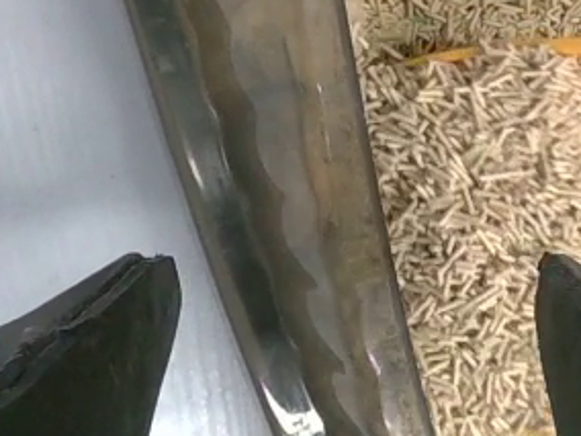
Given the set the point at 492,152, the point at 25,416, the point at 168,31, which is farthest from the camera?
the point at 492,152

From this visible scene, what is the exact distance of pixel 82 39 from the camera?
22.8 cm

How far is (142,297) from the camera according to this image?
5.30 inches

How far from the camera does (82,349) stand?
0.107 m

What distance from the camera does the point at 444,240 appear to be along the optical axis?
21.2cm

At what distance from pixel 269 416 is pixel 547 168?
0.096 meters

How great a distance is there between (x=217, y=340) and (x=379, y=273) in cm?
10.1

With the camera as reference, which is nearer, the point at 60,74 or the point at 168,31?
the point at 168,31

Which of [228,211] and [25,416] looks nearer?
[25,416]

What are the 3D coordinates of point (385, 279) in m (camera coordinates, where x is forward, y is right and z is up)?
(0.160, 0.019, -0.012)

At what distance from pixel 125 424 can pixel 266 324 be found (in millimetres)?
61

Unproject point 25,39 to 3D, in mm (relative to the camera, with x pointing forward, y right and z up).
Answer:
(224, -73, 49)

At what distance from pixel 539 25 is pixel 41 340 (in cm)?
19.6

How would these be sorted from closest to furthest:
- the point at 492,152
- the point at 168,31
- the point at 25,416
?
the point at 25,416 → the point at 168,31 → the point at 492,152

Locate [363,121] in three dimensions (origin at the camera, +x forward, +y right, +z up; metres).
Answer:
(0.150, 0.014, 0.018)

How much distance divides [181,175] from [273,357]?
0.152 feet

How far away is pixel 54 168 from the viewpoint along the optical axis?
0.231 meters

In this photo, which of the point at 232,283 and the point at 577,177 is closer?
the point at 232,283

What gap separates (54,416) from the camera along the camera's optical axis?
98 millimetres

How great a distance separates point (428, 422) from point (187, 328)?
9.7 cm

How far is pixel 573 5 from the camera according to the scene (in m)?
0.247

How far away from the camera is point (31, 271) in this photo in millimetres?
233

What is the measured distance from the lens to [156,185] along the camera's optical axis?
0.781 ft
